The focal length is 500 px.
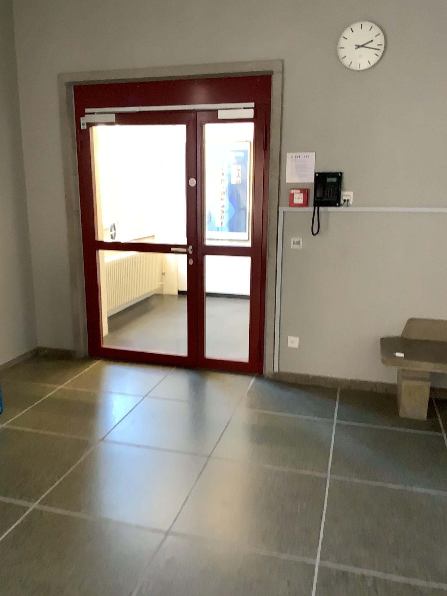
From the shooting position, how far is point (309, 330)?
3973mm

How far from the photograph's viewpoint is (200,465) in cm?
285

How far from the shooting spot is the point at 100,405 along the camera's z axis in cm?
361

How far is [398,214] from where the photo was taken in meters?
3.61

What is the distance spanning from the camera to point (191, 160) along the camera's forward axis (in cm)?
399

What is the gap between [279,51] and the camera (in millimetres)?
3611

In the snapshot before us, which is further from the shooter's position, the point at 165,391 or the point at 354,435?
the point at 165,391

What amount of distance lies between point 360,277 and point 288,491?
1786 millimetres

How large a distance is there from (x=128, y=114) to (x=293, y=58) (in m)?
1.37

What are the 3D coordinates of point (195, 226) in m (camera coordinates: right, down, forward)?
(-0.22, -0.54, 4.10)

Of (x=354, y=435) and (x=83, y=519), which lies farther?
(x=354, y=435)

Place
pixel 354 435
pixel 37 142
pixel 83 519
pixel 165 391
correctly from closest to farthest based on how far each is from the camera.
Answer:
pixel 83 519 → pixel 354 435 → pixel 165 391 → pixel 37 142

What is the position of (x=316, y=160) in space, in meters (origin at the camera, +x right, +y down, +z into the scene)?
(0.70, -0.98, 3.70)

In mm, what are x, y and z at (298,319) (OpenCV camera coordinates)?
(607, 221, 3988)

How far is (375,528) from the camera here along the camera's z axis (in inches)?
91.8

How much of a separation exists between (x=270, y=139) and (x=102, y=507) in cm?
274

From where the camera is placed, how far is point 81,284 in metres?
4.50

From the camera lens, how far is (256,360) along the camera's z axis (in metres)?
4.21

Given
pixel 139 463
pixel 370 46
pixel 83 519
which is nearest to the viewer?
pixel 83 519

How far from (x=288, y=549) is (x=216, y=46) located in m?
3.38

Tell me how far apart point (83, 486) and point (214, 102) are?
2863 mm

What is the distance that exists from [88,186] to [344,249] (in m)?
2.23
